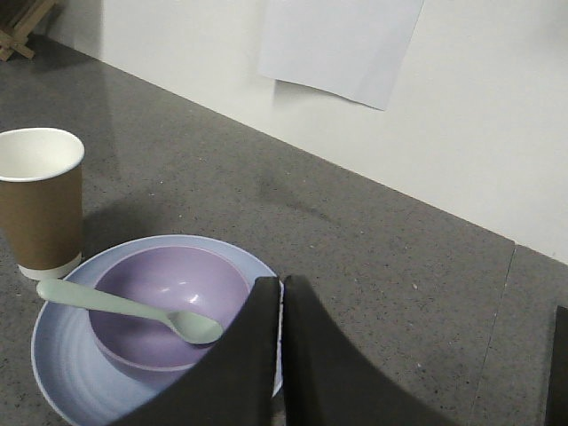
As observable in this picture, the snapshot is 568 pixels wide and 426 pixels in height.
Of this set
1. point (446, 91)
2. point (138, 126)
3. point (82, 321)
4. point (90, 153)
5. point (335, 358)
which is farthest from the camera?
point (138, 126)

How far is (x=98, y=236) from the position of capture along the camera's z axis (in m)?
0.502

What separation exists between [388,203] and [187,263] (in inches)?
13.20

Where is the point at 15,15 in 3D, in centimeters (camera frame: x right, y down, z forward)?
(-52.6, -35.6, 86.1)

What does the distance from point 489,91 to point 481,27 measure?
3.09 inches

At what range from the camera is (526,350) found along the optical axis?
467mm

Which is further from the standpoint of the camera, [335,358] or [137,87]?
[137,87]

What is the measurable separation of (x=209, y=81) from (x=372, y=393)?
774 mm

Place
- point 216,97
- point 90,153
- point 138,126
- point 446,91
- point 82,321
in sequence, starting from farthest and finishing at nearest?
point 216,97
point 138,126
point 90,153
point 446,91
point 82,321

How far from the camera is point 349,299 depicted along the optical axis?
483 mm

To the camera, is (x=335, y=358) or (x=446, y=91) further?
(x=446, y=91)

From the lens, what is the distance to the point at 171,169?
638 millimetres

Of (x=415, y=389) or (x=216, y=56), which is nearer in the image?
(x=415, y=389)

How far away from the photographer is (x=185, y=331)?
0.390 meters

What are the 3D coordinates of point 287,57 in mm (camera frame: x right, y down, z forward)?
(1, -204, 637)

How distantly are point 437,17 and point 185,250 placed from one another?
0.416 metres

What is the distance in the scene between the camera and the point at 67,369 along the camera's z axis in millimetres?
357

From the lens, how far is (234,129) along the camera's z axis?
768 millimetres

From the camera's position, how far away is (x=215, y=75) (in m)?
0.777

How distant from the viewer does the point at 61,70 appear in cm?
85.5

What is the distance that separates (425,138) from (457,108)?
5.9cm

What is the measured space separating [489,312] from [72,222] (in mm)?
451

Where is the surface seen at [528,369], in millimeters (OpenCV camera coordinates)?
(240, 170, 447)
